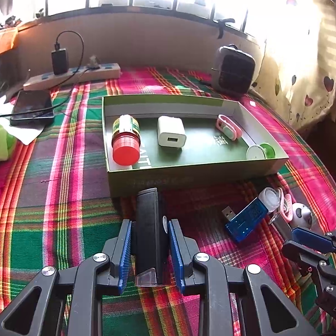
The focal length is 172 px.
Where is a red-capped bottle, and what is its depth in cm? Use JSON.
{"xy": [125, 141], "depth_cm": 16.1}
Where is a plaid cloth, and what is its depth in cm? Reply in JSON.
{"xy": [38, 214], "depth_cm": 13.6}
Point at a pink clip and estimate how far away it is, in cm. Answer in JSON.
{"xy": [228, 127], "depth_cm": 23.0}
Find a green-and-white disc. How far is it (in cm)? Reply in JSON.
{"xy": [260, 152], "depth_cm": 18.1}
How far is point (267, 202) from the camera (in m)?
0.15
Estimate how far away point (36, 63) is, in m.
0.38
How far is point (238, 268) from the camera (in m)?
0.07
